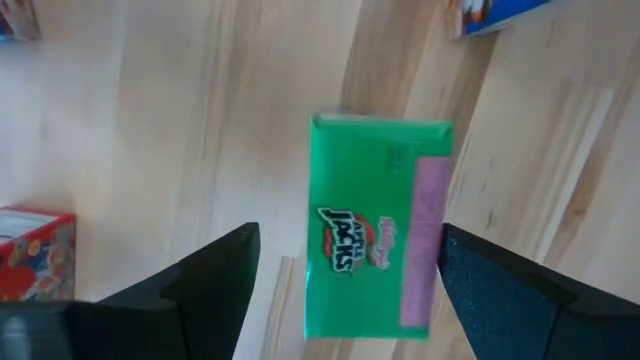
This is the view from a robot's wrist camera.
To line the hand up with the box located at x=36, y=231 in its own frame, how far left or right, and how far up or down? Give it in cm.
left: 17.7 cm; down: 3.5 cm
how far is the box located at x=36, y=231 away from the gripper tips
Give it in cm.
19.3 cm
